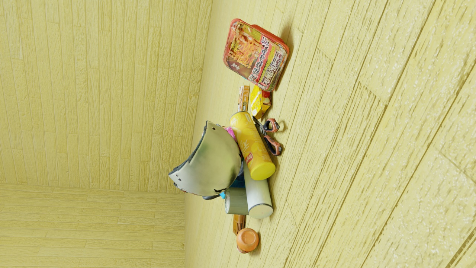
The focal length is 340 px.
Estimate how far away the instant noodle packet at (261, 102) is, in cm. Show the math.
Edges: (257, 85), (257, 119)
Real size parallel to the image plane ≈ 10.5 cm
Size in pixels = 119 - 85 = 34 px
Distance = focal length × real size / size in pixels = 340 × 10.5 / 34 = 105.0 cm
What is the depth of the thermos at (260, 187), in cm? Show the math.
Edges: (244, 160), (251, 217)
Real size parallel to the image plane ≈ 16.6 cm
Size in pixels = √((251 - 244)² + (217 - 160)²) = 57 px
Distance = focal length × real size / size in pixels = 340 × 16.6 / 57 = 99.0 cm
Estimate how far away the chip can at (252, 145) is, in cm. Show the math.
Edges: (238, 111), (266, 179)
Real size parallel to the image plane ≈ 20.9 cm
Size in pixels = √((266 - 238)² + (179 - 111)²) = 74 px
Distance = focal length × real size / size in pixels = 340 × 20.9 / 74 = 96.0 cm
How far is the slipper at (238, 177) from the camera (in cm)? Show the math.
Edges: (202, 198), (243, 160)
Real size parallel to the image plane ≈ 20.8 cm
Size in pixels = √((243 - 202)² + (198 - 160)²) = 56 px
Distance = focal length × real size / size in pixels = 340 × 20.8 / 56 = 126.3 cm
